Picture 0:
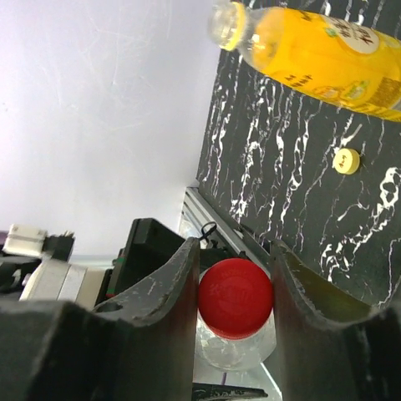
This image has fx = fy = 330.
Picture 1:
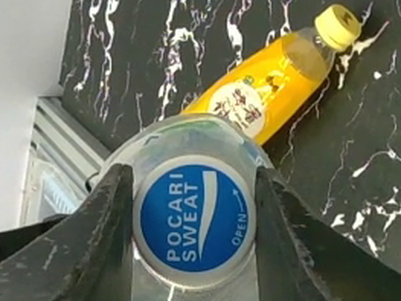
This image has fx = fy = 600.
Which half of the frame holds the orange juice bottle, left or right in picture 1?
right

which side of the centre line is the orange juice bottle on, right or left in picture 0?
right

